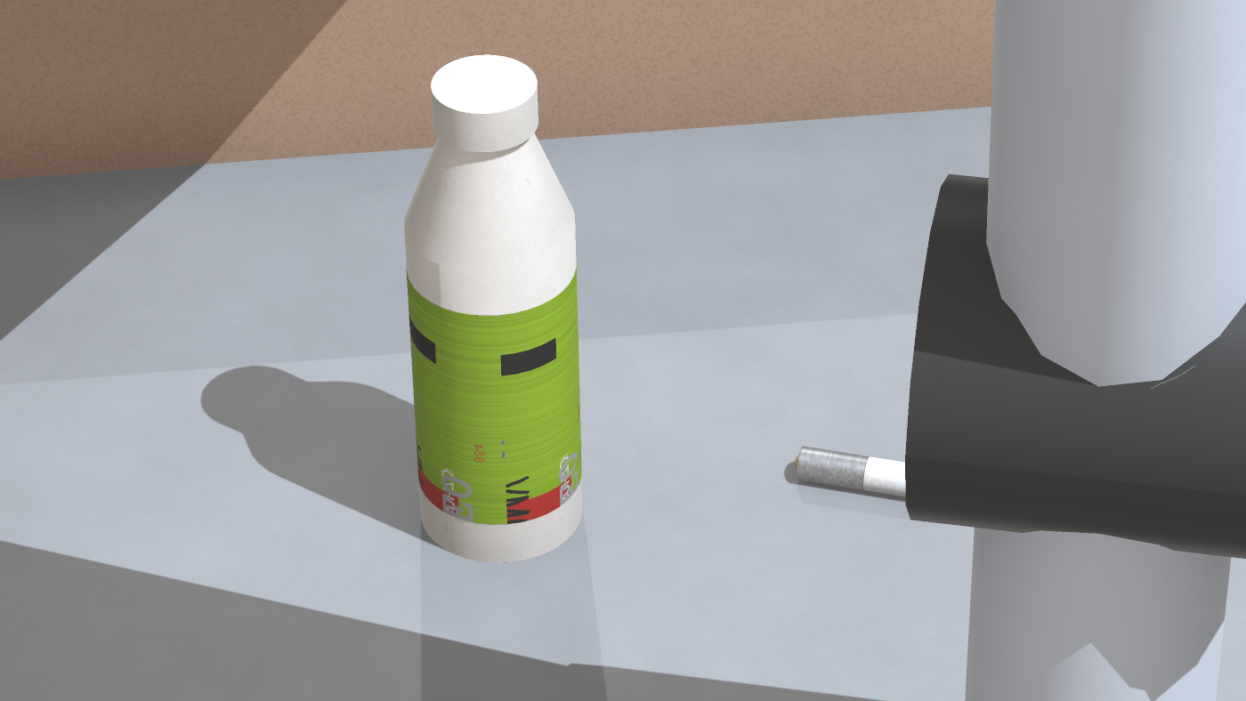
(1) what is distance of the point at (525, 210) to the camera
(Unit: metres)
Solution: 1.11
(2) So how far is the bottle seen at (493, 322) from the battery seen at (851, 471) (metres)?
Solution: 0.14
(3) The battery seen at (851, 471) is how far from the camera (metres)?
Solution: 1.20
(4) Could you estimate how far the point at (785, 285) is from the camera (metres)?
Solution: 1.29
